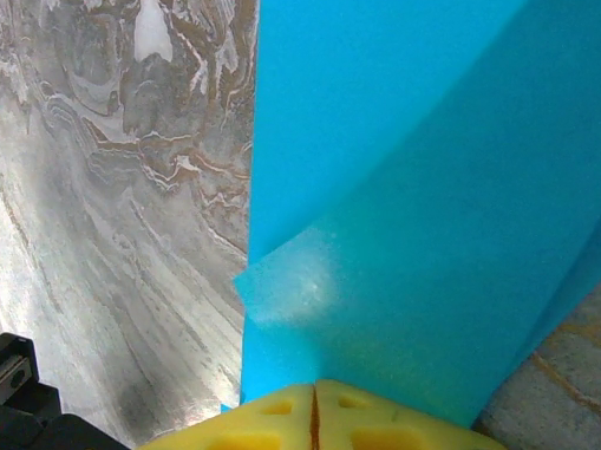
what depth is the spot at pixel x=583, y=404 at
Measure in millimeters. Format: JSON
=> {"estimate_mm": 59}
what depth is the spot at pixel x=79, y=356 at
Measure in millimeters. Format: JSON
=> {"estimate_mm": 223}
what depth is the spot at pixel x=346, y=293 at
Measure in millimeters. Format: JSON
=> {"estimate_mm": 85}
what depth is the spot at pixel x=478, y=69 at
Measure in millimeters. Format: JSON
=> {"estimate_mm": 61}
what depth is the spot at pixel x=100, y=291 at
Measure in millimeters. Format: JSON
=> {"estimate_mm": 186}
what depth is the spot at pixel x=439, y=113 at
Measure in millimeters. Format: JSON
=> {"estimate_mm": 67}
